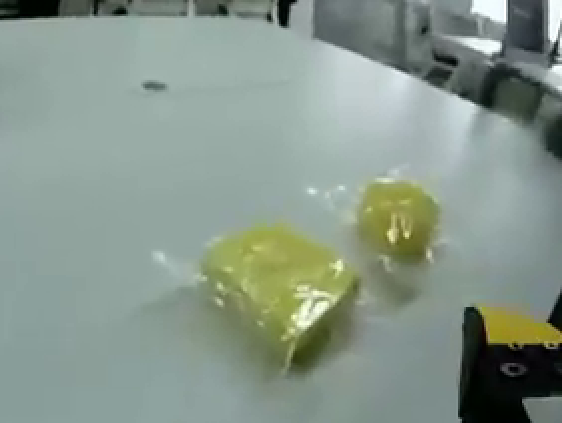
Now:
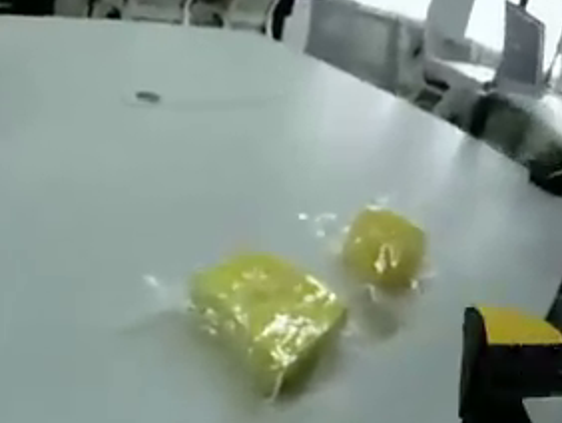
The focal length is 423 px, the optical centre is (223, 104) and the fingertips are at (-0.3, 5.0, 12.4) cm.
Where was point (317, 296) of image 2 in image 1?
[328, 268]
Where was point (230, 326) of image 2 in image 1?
[239, 300]
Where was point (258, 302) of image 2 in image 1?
[267, 275]
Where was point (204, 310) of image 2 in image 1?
[214, 284]
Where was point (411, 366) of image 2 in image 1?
[426, 335]
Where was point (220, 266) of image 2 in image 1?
[230, 241]
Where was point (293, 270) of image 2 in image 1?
[304, 242]
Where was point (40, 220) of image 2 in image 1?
[50, 210]
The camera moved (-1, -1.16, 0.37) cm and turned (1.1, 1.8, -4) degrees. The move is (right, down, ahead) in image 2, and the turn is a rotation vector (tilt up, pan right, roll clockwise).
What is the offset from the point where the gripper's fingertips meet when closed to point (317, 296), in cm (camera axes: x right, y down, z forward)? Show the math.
In image 1: (328, 268)
Lens distortion: too large to triangulate
Estimated depth ≈ 26.4 cm
Right of the camera ≈ 6.4 cm
Down from the camera ≈ 13.1 cm
From the fingertips = (right, down, depth) − fingertips = (6.4, 13.1, 26.4) − (-0.3, 5.0, 12.4) = (6.7, 8.1, 14.0) cm
Is that point where the fingertips would close? no
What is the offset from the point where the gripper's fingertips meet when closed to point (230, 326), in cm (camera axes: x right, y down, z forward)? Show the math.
In image 1: (239, 300)
Lens distortion: large, but it has little effect on this depth
Without the rotation = (239, 300) rotated by (-1.1, -1.8, 4) degrees = (212, 310)
Parallax in x = 212 − 230 = -18 px
Pixels from centre = 212 − 223 = -11 px
Depth = (focal length × move right − pixels from centre × move ahead) / parallax = (423 × (-1) − (-11) × 0.37) / (-18) = (-423 − (-4.07)) / (-18) = -418.93 / (-18) = 23.3 cm
Right of the camera ≈ 0.4 cm
Down from the camera ≈ 13.5 cm
From the fingertips = (right, down, depth) − fingertips = (0.4, 13.5, 23.3) − (-0.3, 5.0, 12.4) = (0.7, 8.5, 10.9) cm
Is that point where the fingertips would close? no
